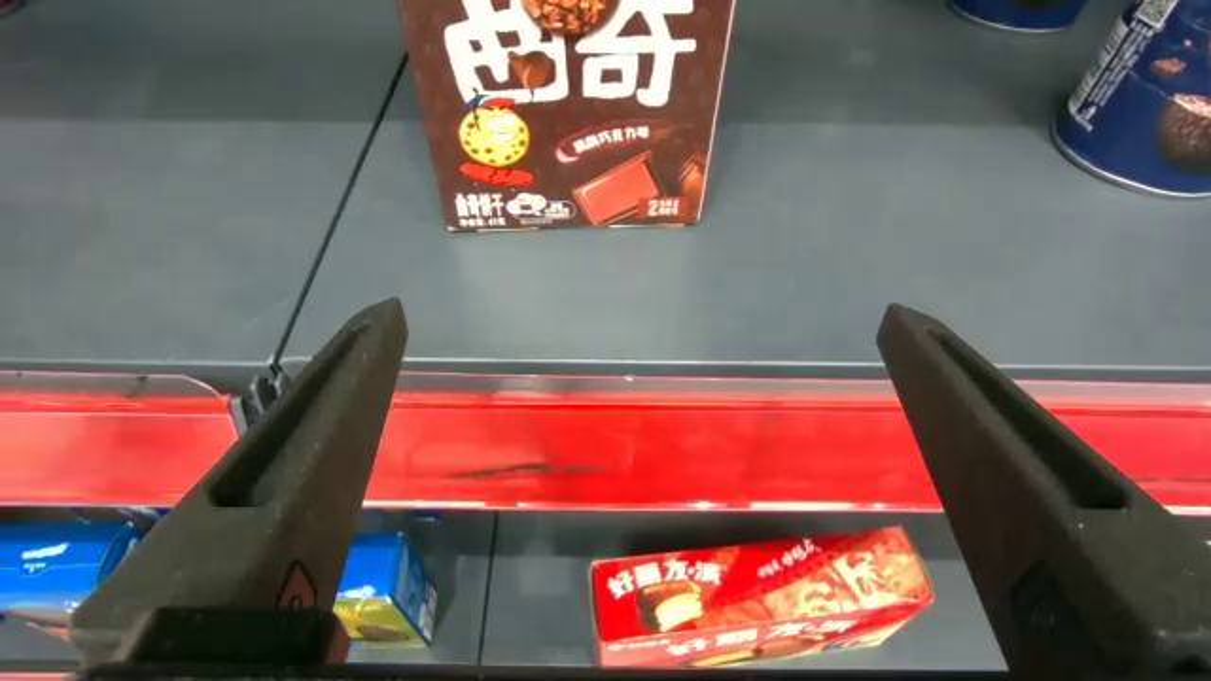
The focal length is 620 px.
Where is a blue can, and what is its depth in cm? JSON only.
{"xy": [1155, 104], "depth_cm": 21.7}
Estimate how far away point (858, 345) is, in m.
0.191
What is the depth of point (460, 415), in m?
0.180
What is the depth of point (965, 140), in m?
0.254
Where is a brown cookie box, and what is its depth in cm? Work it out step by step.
Pixel: (566, 114)
Edges: (422, 116), (718, 116)
Size in the image = 718 − 422 = 296 px
Real size ≈ 8.9 cm
Distance from the camera = focal length × real size / size in the image = 620 × 8.9 / 296 = 18.6 cm
